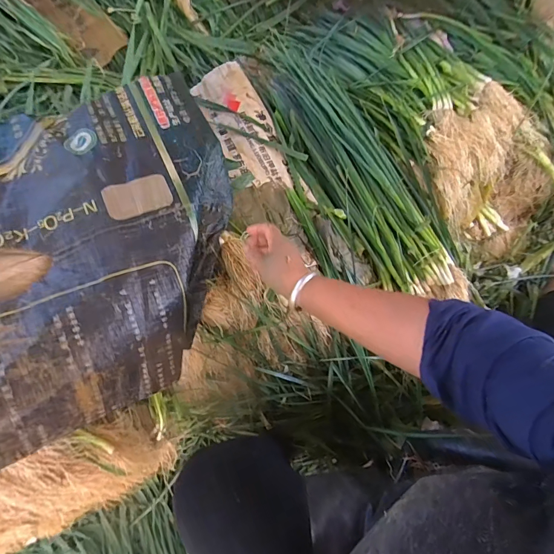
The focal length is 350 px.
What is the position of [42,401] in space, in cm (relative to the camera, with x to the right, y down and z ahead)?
(-27.5, 14.6, 41.7)

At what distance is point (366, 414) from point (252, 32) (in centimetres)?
106.3

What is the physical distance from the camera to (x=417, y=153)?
0.739 meters

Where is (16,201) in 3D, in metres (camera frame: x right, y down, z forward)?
(-0.381, -0.111, 0.518)

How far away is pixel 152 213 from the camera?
52.5cm

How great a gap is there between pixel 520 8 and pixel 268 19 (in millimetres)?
639

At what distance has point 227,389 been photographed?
2.478 feet

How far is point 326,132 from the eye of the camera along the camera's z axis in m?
0.718

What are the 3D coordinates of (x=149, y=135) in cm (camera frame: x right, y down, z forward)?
(-20.5, -22.8, 57.1)

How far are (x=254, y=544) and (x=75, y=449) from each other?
0.272 m

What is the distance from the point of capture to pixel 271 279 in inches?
19.00

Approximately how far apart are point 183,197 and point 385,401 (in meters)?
0.518

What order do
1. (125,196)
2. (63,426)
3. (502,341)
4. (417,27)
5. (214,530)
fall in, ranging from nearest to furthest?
(502,341) < (214,530) < (63,426) < (125,196) < (417,27)

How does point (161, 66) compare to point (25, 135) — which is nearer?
point (25, 135)

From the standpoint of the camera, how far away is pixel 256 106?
75.2cm

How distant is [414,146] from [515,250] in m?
0.365

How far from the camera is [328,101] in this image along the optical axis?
726mm

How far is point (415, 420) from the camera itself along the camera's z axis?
652 mm

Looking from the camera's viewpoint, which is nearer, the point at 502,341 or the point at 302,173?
the point at 502,341

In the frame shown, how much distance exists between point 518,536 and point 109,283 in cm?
46.9

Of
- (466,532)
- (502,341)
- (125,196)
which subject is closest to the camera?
(466,532)

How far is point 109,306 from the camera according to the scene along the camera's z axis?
464 mm

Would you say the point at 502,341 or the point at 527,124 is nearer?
the point at 502,341
